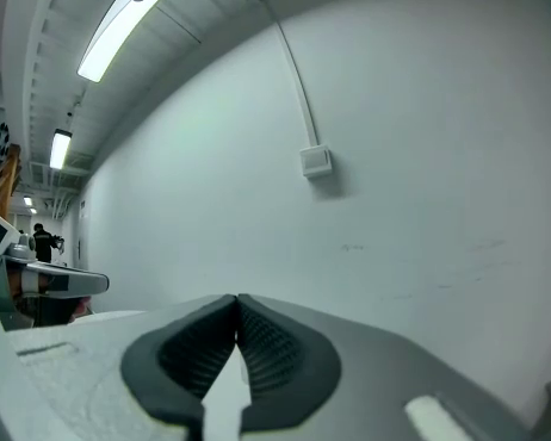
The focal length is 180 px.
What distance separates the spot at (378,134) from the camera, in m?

approximately 0.521 metres

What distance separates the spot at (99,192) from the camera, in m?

approximately 1.500 metres

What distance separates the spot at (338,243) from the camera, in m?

approximately 0.558 metres

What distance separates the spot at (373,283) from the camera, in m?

approximately 0.510 metres

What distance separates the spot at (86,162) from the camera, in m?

approximately 1.820 metres

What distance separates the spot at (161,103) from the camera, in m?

approximately 1.049 metres

